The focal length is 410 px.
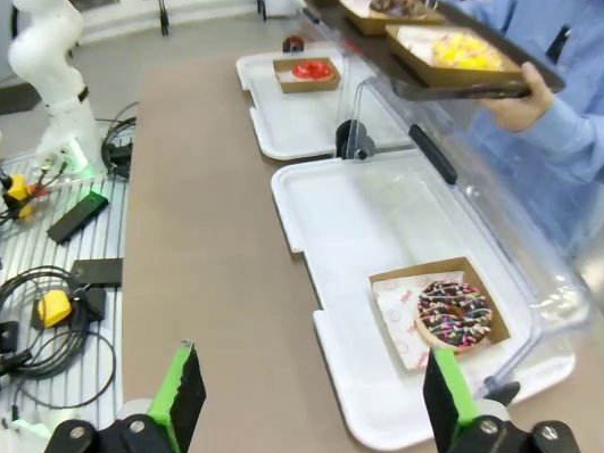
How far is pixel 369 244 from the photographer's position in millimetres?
578

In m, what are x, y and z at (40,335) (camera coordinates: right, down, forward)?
(-0.465, 0.191, 0.615)

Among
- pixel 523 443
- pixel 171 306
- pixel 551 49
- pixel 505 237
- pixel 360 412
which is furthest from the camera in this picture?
pixel 551 49

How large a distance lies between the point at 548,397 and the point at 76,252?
855 mm

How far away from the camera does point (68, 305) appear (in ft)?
2.073

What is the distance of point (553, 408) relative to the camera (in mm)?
398

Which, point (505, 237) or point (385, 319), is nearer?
point (505, 237)

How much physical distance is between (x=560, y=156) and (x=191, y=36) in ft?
11.551

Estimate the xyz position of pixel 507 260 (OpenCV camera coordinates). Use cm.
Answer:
(17.9, 2.8, 32.8)

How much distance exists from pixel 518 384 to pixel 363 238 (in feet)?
0.971

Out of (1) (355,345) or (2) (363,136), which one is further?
(2) (363,136)

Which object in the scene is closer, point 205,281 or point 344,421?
point 344,421

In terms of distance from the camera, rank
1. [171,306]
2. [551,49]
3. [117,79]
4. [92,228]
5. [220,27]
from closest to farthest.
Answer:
1. [171,306]
2. [551,49]
3. [92,228]
4. [117,79]
5. [220,27]

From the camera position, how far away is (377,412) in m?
0.406

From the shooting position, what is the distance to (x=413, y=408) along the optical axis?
0.409 metres

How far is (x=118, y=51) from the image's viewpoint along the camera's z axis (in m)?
3.206

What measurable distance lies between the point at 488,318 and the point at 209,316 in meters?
0.341

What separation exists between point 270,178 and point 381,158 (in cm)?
19.4

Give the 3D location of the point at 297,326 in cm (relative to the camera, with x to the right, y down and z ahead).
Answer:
(-0.5, 12.1, 49.2)

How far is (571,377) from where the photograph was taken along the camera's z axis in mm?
424

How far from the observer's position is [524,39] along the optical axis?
25.12 inches

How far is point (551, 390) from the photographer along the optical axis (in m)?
0.414

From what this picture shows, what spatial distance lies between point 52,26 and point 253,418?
838 millimetres
